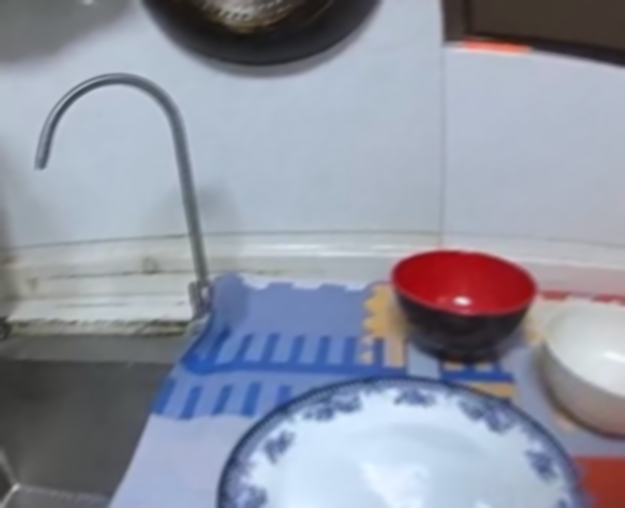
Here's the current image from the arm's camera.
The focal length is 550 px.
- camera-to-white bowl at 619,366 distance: 380 mm
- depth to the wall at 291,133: 503 mm
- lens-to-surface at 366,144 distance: 500 mm
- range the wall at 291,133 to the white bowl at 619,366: 344 mm
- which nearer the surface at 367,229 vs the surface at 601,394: The surface at 601,394
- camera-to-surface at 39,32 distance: 476 mm
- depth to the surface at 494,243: 520 mm
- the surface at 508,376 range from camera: 398 mm
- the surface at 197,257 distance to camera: 457 mm
